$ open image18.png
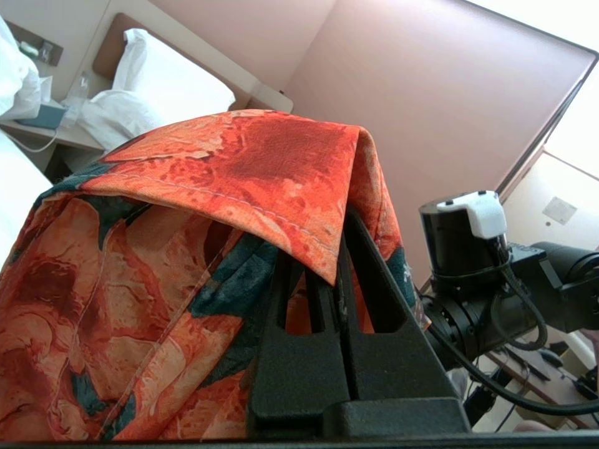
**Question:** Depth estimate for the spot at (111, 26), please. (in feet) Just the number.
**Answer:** 5.4

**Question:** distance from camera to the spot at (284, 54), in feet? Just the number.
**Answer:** 7.6

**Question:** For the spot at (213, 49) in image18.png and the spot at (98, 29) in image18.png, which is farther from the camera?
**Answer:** spot at (213, 49) in image18.png

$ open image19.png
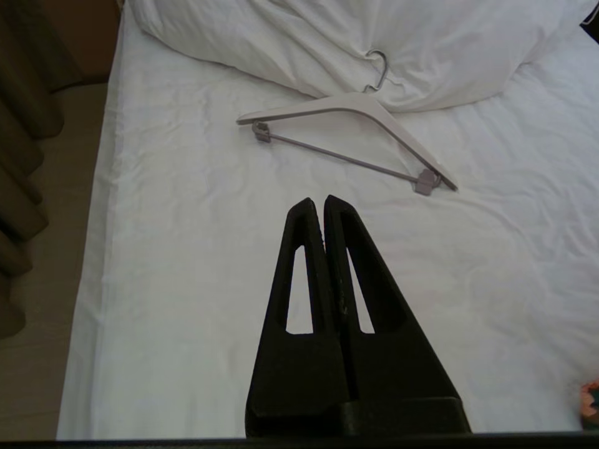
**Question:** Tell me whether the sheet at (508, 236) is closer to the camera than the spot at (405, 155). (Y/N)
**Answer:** Y

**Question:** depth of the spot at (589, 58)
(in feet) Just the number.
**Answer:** 3.2

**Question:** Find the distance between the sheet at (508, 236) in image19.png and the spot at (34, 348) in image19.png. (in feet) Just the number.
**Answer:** 4.3

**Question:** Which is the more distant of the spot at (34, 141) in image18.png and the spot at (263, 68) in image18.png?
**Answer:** spot at (263, 68) in image18.png

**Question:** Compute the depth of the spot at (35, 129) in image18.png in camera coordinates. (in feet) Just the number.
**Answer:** 4.4

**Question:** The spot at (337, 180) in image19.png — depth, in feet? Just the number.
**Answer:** 2.5

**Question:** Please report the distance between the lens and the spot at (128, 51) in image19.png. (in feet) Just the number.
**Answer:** 3.2

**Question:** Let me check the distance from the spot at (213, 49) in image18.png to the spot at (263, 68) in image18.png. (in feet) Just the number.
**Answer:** 1.2

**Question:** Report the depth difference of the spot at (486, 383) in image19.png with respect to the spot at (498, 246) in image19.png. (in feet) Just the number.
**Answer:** -0.4

